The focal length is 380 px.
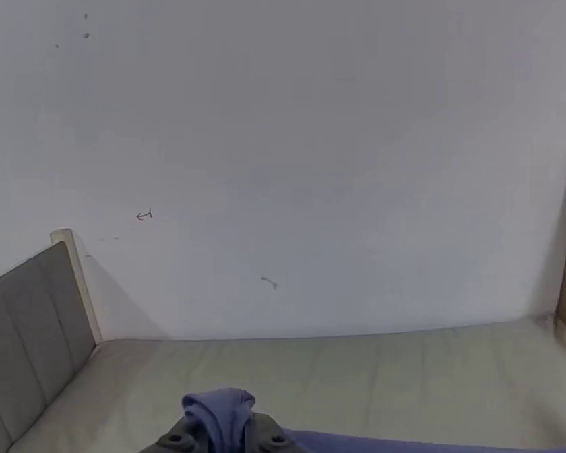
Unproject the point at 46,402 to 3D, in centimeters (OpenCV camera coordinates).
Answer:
(-61.9, 46.8, 81.3)

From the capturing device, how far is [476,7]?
0.85 metres

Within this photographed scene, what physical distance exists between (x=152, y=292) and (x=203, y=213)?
1.008ft

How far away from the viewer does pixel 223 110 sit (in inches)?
38.04

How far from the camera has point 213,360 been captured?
1007 mm

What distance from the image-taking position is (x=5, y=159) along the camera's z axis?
3.371 ft

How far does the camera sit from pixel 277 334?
112.4 cm

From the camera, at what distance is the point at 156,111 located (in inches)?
38.34

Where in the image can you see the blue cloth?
(229, 425)

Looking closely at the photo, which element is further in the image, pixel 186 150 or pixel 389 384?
pixel 186 150

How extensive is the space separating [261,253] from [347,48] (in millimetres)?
593

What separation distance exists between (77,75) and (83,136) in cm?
18.5

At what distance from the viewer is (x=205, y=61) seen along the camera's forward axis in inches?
36.72

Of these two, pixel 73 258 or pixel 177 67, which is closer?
pixel 177 67

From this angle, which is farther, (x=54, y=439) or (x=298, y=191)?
(x=298, y=191)

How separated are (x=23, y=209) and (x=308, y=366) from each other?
1.02 metres

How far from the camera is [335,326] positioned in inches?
43.47

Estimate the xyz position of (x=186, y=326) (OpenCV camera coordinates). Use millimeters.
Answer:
(-296, 312, 1139)
